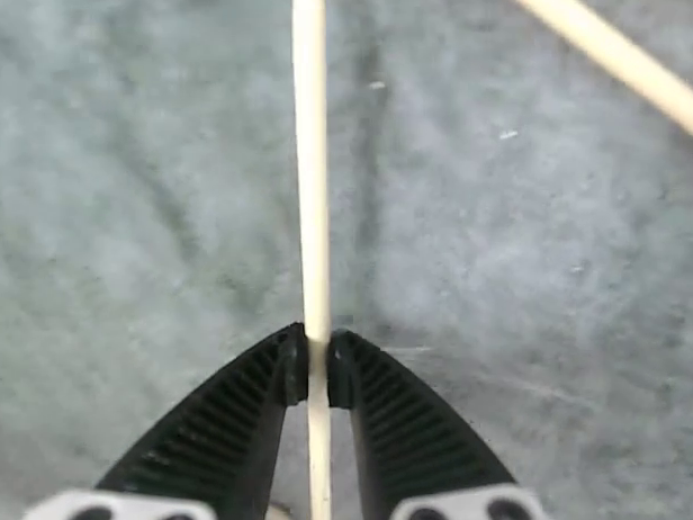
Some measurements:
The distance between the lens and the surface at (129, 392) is 17.5 cm.
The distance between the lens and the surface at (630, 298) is 13.4 cm.
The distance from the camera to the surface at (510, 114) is 11.6 cm.
